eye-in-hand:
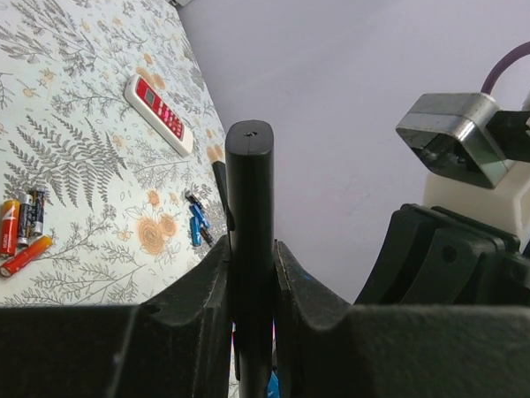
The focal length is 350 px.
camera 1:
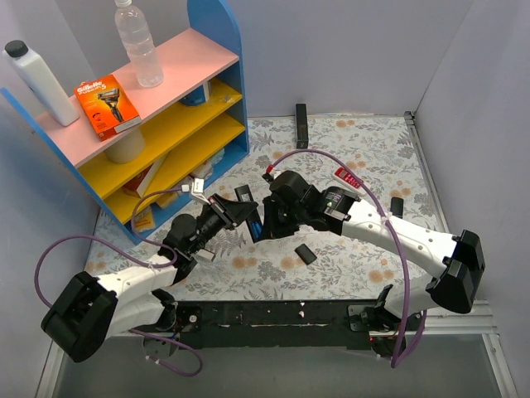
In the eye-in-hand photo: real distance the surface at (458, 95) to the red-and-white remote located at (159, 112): 41.8 centimetres
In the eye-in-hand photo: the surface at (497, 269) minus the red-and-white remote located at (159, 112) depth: -34.6 centimetres
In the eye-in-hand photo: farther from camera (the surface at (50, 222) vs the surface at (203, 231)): The surface at (203, 231)
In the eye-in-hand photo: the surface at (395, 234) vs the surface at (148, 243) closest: The surface at (395, 234)
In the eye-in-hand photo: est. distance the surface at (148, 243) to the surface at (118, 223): 4.7 centimetres
